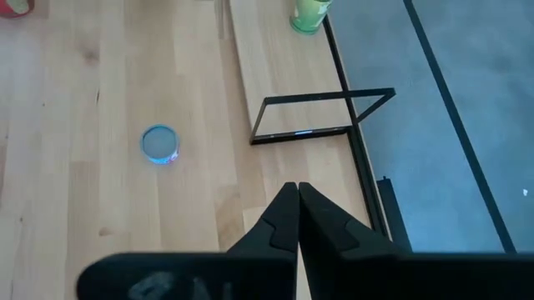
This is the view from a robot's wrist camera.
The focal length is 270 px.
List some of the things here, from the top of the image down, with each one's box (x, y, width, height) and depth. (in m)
- wooden board: [230, 0, 120, 135], 0.545 m
- wooden board: [0, 0, 369, 300], 0.509 m
- black metal frame: [249, 50, 146, 187], 0.517 m
- blue round lid: [142, 125, 37, 34], 0.477 m

